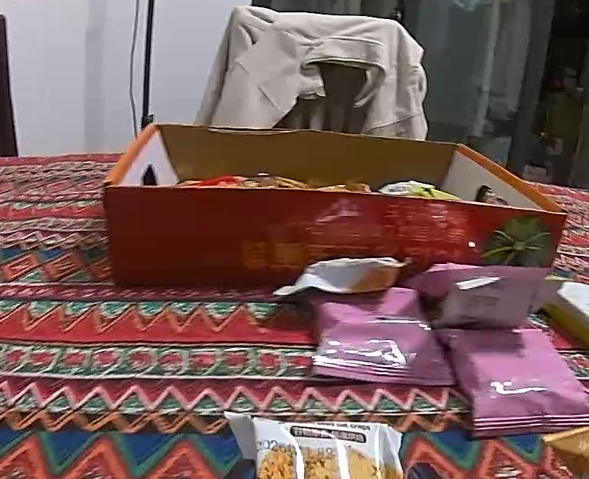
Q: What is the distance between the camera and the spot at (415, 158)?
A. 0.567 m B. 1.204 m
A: A. 0.567 m
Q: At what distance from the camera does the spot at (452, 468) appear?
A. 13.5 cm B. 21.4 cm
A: B. 21.4 cm
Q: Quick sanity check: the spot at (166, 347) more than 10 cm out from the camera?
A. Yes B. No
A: A. Yes
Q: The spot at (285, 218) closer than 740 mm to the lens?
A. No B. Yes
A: B. Yes
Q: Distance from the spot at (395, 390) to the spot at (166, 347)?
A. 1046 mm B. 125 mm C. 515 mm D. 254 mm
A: B. 125 mm
